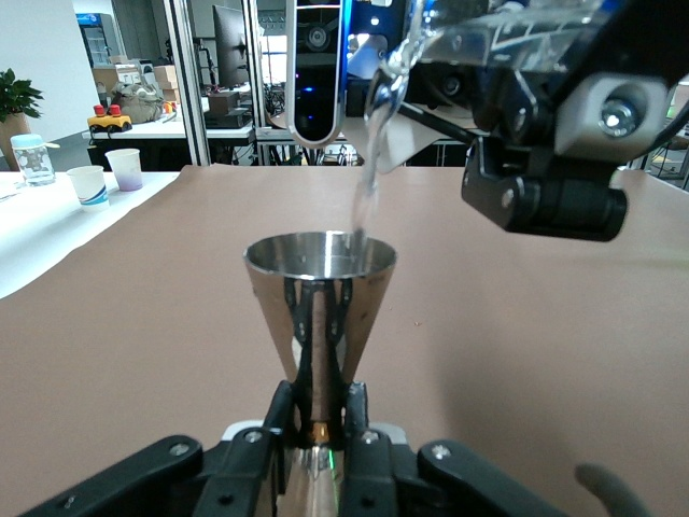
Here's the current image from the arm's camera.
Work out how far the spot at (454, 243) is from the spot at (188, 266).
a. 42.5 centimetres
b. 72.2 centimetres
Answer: a
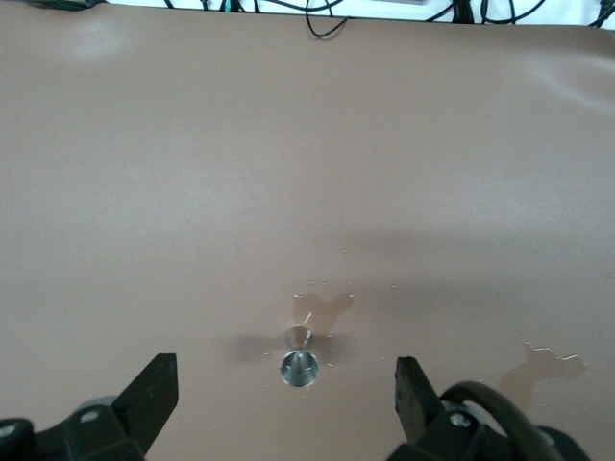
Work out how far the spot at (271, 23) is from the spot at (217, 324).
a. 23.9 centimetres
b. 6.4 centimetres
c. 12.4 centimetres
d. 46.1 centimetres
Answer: d
